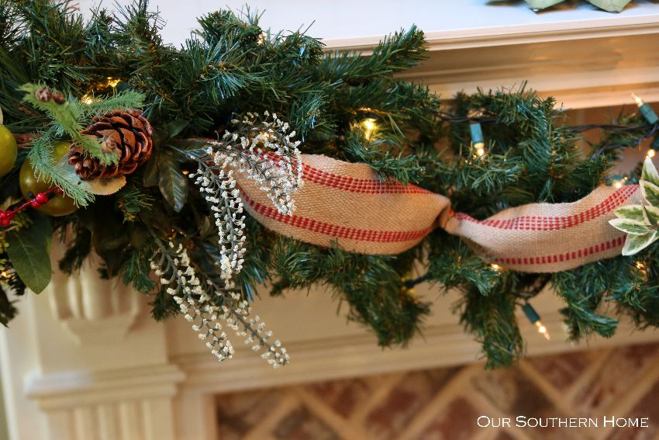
The z-distance from the camera to the green leaf @ 32,253 is 830 mm.
In camera coordinates, the burlap ribbon @ 422,210 has a depth of 913 mm.
The beaded branch spray is at a depth of 798 mm.
Looking at the point at 481,95 and the pinecone @ 117,140, the camera sits closer to the pinecone @ 117,140.
The camera is separated from the point at 377,105 by 899 mm.
Depth-wise, of the point at 560,37 and the point at 353,337, the nearer is the point at 560,37.
The distance from the burlap ribbon @ 422,210 to the beaded branch spray @ 225,205 is 223 mm.
The estimated distance from the point at 560,37 to the pinecone @ 117,140 is 476 mm.
